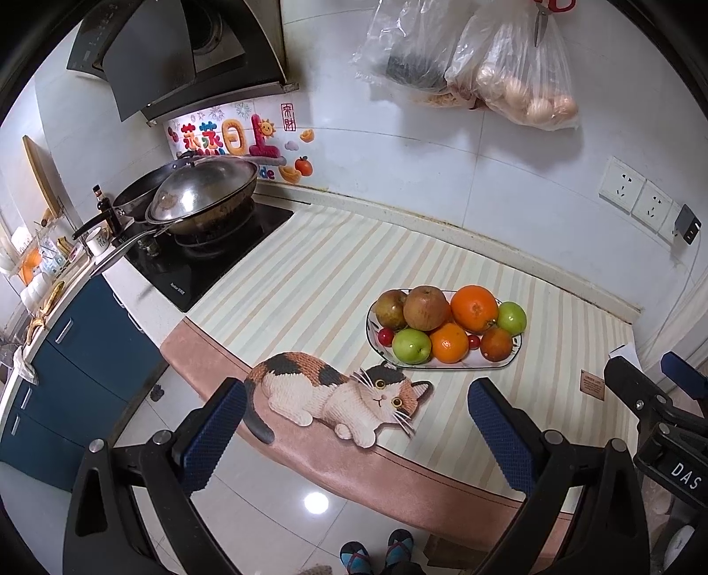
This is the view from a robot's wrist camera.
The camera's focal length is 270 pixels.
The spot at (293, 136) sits 0.614 m from the camera.
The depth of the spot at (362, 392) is 0.399 m.
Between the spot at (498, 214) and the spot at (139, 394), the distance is 1.755 m.
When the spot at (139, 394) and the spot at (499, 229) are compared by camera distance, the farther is the spot at (139, 394).
